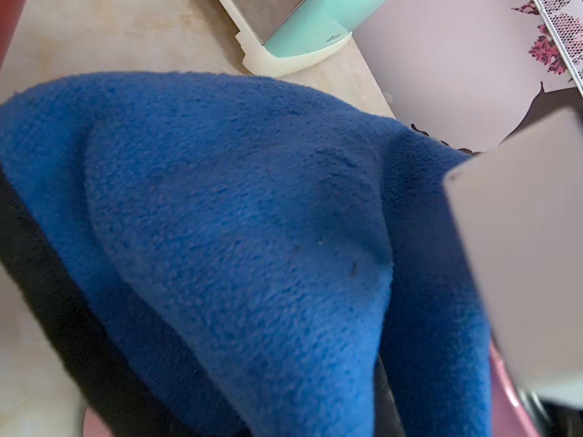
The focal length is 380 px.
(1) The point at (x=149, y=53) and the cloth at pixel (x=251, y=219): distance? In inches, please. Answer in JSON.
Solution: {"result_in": 12.7}
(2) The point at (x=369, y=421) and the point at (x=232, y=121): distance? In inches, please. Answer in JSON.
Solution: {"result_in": 2.7}
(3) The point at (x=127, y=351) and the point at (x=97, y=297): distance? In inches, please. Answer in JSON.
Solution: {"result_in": 0.5}
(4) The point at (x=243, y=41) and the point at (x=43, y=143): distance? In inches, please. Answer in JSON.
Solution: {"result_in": 13.4}
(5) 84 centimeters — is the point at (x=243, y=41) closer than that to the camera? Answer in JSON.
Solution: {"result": true}
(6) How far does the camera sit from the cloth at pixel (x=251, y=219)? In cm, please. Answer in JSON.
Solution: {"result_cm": 7.9}
